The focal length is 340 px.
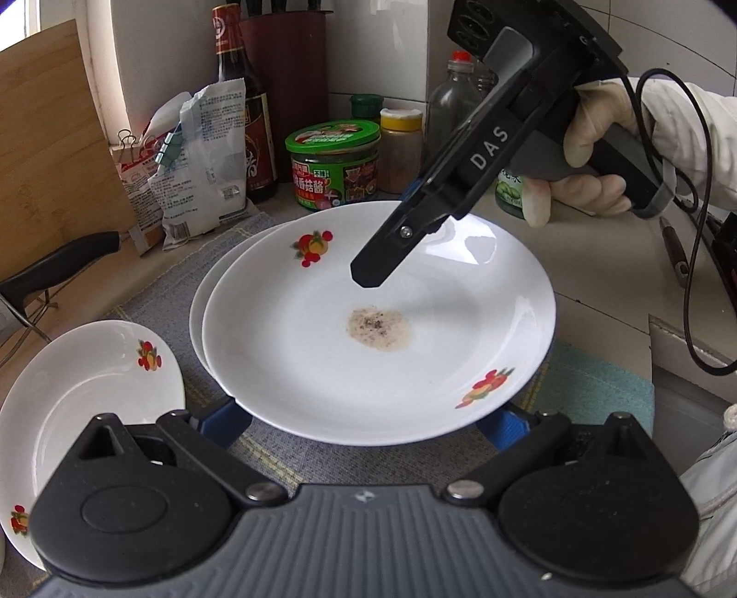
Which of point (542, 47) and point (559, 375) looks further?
point (559, 375)

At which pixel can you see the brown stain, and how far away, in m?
(378,322), 0.181 m

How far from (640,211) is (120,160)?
1.520ft

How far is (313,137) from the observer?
1.079 feet

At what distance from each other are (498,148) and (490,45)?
10.1 centimetres

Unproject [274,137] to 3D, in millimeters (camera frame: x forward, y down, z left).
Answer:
(364, -203, 108)

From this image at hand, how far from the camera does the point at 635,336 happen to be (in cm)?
22.5

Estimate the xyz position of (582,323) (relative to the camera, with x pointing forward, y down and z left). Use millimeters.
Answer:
(237, 13, -174)

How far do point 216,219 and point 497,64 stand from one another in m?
0.293

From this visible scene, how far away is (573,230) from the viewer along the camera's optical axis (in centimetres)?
34.2

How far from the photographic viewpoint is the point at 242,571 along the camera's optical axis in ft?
0.127

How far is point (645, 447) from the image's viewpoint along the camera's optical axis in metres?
0.062

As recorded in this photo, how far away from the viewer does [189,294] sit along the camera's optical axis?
0.267 meters

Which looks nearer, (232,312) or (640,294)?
(232,312)

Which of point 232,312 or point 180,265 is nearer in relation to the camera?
point 232,312

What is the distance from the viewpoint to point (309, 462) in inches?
6.62

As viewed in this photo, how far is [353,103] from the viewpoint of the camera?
0.359m

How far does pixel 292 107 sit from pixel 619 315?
0.416 metres
